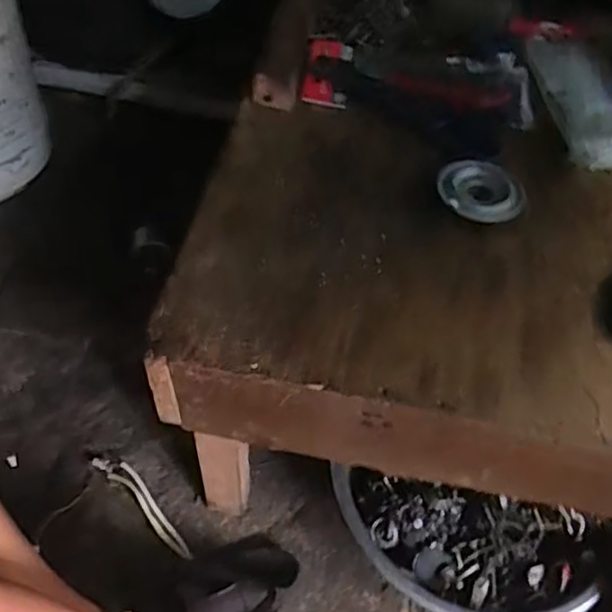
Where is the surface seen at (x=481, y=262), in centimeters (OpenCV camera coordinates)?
(14.2, -3.5, 52.5)

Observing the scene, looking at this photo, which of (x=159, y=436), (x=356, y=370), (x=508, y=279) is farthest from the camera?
(x=159, y=436)

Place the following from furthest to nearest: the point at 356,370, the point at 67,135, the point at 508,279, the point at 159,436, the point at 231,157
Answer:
1. the point at 67,135
2. the point at 159,436
3. the point at 231,157
4. the point at 508,279
5. the point at 356,370

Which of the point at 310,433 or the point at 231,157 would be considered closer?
the point at 310,433

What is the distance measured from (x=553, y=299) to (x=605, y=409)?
0.322ft

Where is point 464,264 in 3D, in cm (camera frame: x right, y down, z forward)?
(12.8, -3.4, 52.3)

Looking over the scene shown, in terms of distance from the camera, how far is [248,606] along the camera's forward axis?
0.589 m

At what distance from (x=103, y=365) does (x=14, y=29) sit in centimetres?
43.7

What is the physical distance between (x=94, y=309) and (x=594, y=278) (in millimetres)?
596

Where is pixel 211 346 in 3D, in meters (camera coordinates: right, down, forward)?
(-0.067, 0.028, 0.455)

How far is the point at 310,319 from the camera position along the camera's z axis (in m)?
0.474

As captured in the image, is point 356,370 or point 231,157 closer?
point 356,370

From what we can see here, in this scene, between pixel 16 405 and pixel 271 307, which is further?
pixel 16 405

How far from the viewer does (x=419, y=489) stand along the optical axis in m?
0.661

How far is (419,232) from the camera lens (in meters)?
0.542

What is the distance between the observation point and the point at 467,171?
571 millimetres

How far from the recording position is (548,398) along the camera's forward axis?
0.446 metres

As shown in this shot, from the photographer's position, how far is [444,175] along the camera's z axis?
56.3 cm

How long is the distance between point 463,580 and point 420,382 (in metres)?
0.280

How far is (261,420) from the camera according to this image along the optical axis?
0.493 m

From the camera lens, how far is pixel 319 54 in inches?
26.35

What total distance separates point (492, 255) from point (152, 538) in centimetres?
45.7

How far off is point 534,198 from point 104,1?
705 mm
